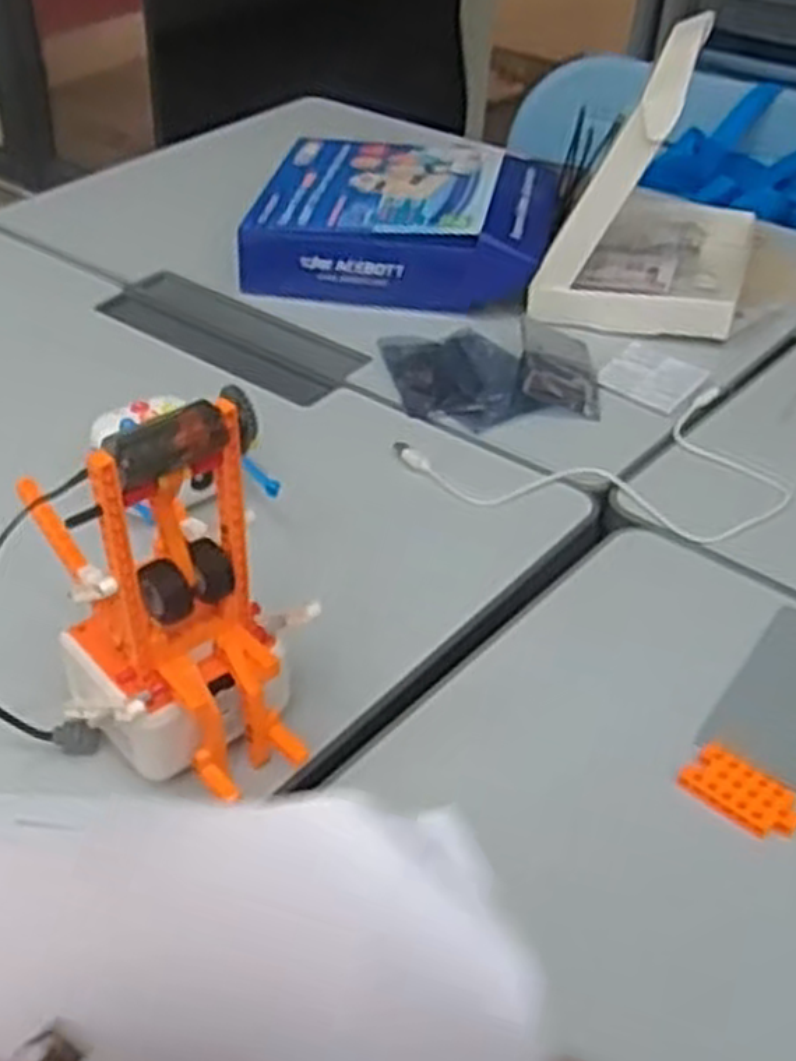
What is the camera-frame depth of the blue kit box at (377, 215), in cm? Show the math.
Opposite edges: (244, 215), (551, 240)
True size across the view ≈ 27.1 cm
Apparent size = √((551 - 244)² + (240 - 215)²) = 308 px
Focal length ≈ 1090 px
Depth = focal length × true size / apparent size = 1090 × 27.1 / 308 = 95.9 cm
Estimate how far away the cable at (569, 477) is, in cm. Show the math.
Opposite edges: (395, 450), (719, 392)
True size across the view ≈ 21.5 cm
Apparent size = √((719 - 395)² + (450 - 392)²) = 329 px
Depth = focal length × true size / apparent size = 1090 × 21.5 / 329 = 71.2 cm
